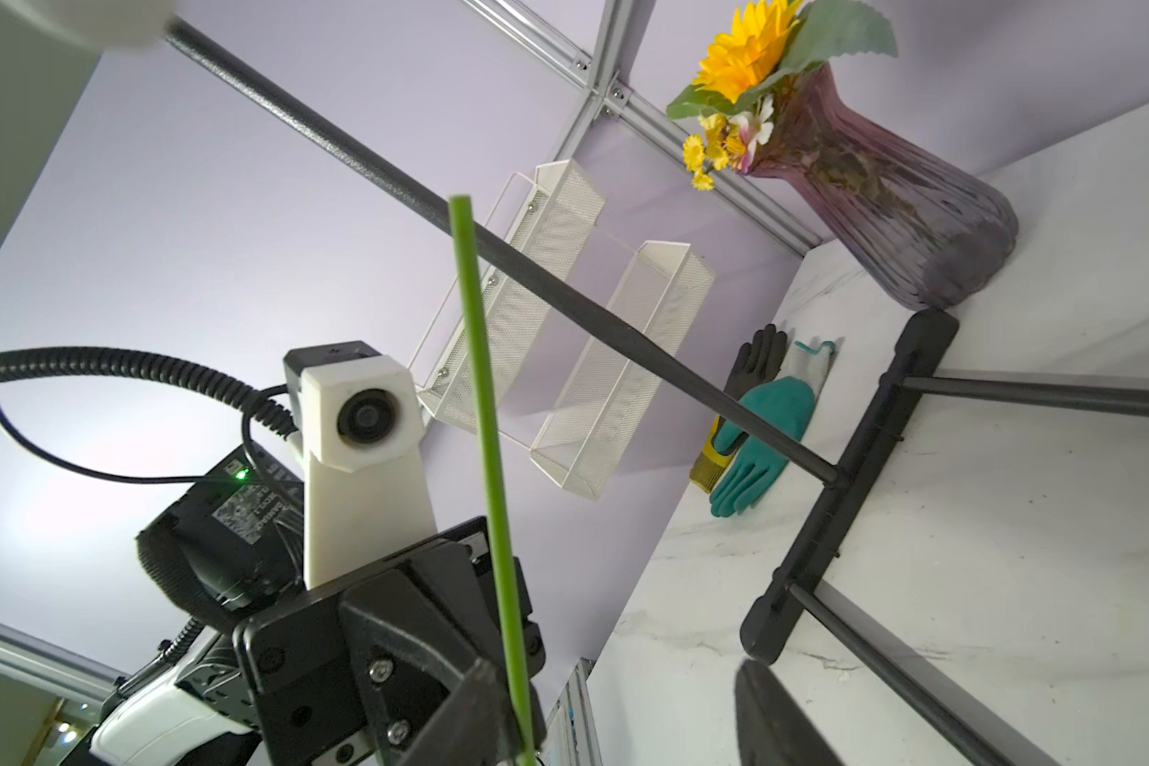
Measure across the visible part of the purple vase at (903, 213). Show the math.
Actual span ≈ 21.6 cm
Edges: (773, 117), (990, 277)
Apparent span = √((990 − 773)² + (277 − 117)²) = 270 px
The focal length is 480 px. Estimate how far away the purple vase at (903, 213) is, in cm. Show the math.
Depth = focal length × actual span ÷ apparent span = 480 × 21.6 ÷ 270 = 38.4 cm
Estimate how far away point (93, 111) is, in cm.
59.2
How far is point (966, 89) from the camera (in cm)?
42.9
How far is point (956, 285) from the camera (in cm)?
39.4
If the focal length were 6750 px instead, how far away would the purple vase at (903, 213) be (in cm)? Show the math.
Depth = focal length × actual span ÷ apparent span = 6750 × 21.6 ÷ 270 = 540.0 cm
